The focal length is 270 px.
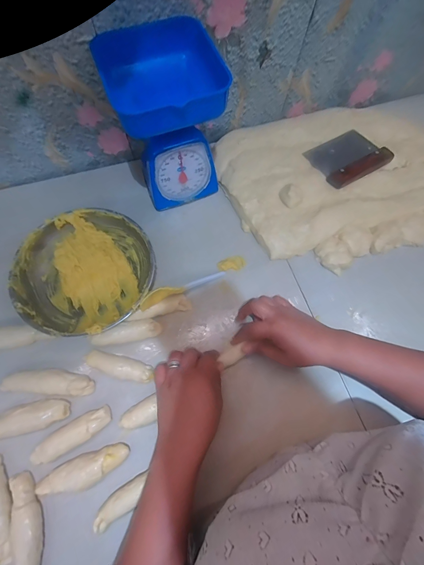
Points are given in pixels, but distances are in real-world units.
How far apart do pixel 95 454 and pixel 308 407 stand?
0.298 meters

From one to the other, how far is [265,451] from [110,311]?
0.305 metres

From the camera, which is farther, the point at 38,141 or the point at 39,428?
the point at 38,141

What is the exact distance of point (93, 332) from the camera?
35.6 cm

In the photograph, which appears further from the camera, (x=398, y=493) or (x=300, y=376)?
(x=300, y=376)

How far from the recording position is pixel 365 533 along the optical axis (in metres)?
0.189

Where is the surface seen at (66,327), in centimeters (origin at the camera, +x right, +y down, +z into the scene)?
(-21.8, 6.7, 39.8)

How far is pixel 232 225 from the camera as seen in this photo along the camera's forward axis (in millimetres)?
477

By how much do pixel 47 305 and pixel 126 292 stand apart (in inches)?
4.70

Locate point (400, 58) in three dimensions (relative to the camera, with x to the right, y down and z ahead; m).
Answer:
(0.374, -0.445, 0.526)

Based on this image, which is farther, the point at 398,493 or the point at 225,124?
the point at 225,124

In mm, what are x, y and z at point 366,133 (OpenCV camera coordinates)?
(315, -304, 540)

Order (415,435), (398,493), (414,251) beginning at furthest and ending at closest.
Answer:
1. (414,251)
2. (415,435)
3. (398,493)

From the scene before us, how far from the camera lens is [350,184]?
1.604ft

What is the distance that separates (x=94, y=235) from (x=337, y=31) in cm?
54.0

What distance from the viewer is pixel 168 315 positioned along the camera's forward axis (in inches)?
16.21

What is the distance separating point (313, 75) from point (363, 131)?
0.148 metres

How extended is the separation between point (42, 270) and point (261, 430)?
1.365 feet

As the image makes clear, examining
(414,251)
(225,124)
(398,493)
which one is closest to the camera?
(398,493)

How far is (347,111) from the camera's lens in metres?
0.563

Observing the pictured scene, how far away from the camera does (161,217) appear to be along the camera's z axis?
1.582 feet

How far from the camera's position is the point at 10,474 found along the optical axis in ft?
1.102

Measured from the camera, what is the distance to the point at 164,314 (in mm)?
412
